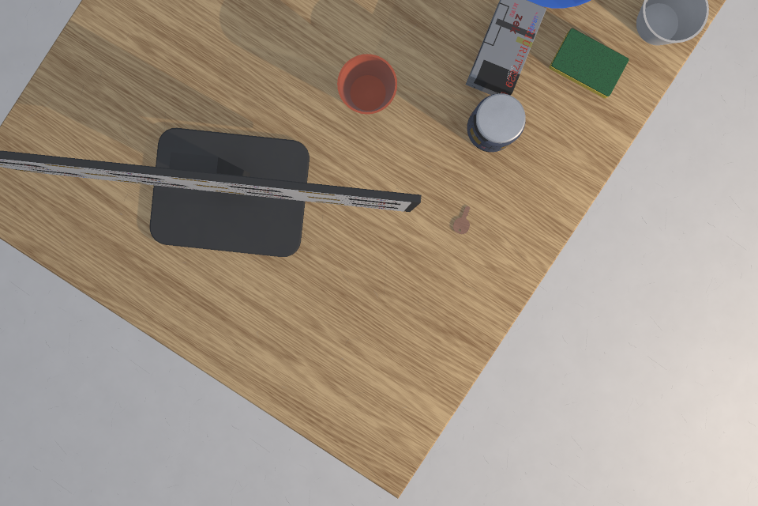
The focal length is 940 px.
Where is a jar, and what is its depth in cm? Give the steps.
Location: (496, 122)
Edges: (478, 104), (514, 141)
Size in the image = √((514 - 478)² + (141 - 104)²) = 52 px
Real size ≈ 6.8 cm
Distance = focal length × real size / size in the image = 940 × 6.8 / 52 = 122.9 cm
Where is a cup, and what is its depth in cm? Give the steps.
Location: (671, 20)
Edges: (636, 22), (705, 22)
Size in the image = 705 - 636 = 69 px
Real size ≈ 9.1 cm
Distance = focal length × real size / size in the image = 940 × 9.1 / 69 = 124.0 cm
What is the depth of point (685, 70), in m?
2.129
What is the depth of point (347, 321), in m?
1.367
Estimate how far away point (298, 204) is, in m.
1.354
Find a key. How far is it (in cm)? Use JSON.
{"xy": [462, 222], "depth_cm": 136.2}
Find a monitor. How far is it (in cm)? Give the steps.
Location: (222, 210)
Edges: (14, 169), (410, 211)
Size in the image = √((410 - 14)² + (211 - 169)²) = 398 px
Real size ≈ 52.4 cm
Distance = focal length × real size / size in the image = 940 × 52.4 / 398 = 123.8 cm
